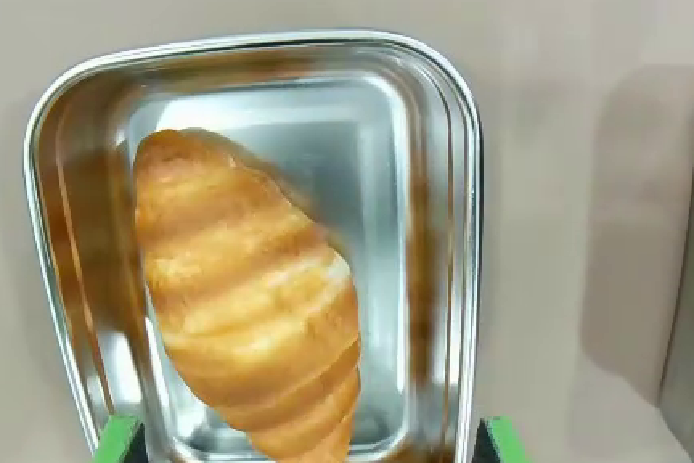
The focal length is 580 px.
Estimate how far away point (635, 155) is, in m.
0.206
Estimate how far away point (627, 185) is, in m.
0.210
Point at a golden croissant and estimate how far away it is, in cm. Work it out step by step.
Position in the image: (251, 288)
Edge pixels: (160, 329), (351, 277)
Span in pixels = √((351 - 160)² + (329 - 277)²) = 198 px
True span ≈ 6.6 cm
Distance from the camera = focal length · true span / span in pixels = 580 · 6.6 / 198 = 19.3 cm
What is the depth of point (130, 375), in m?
0.212
